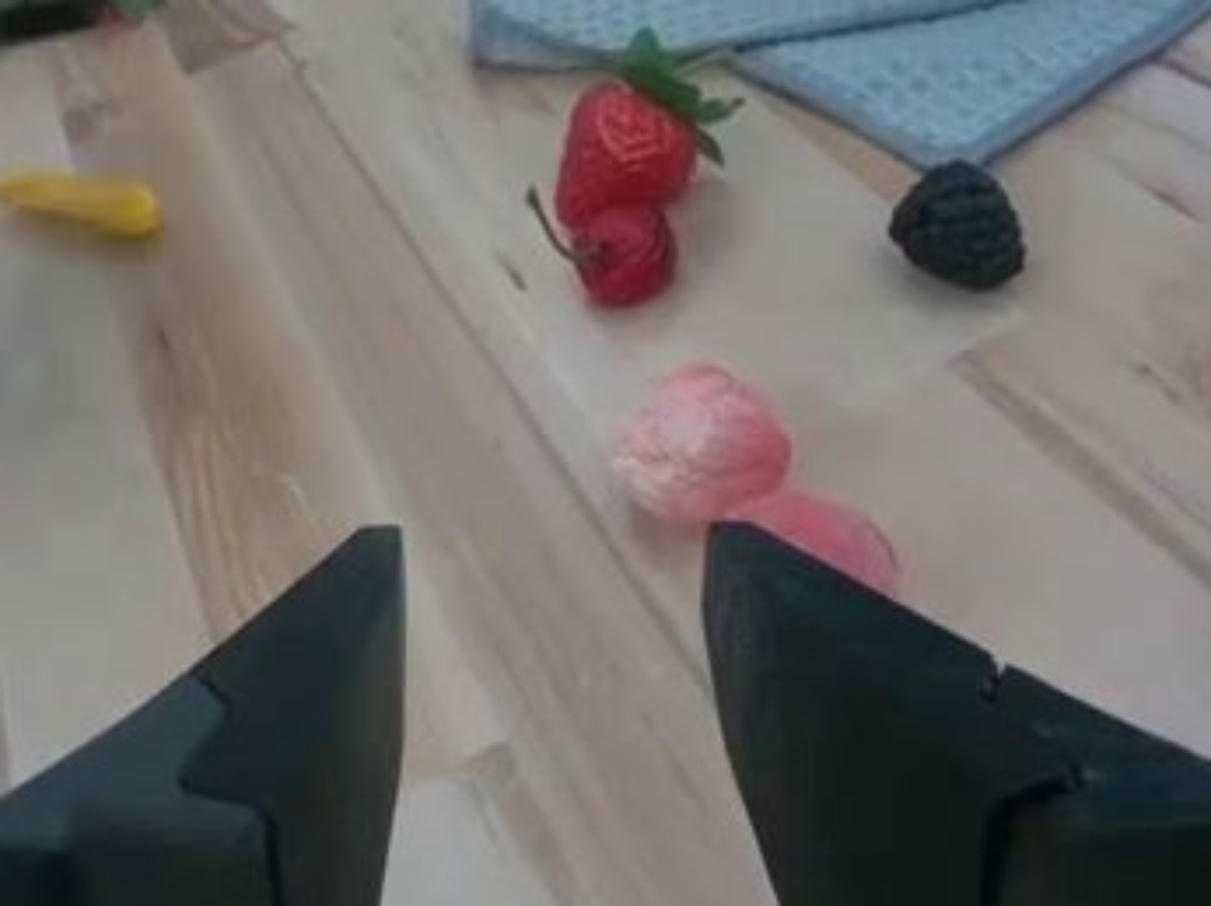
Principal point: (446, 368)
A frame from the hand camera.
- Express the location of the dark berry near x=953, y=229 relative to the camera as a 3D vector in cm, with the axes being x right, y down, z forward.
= (10.2, -2.8, 22.9)
